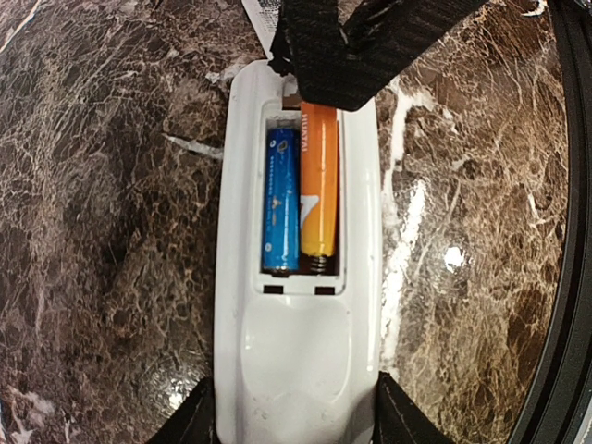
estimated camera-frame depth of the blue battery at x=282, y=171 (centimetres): 8.9
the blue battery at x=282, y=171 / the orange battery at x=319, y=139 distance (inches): 0.6
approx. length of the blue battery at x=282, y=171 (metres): 0.041
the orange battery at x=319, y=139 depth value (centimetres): 8.3
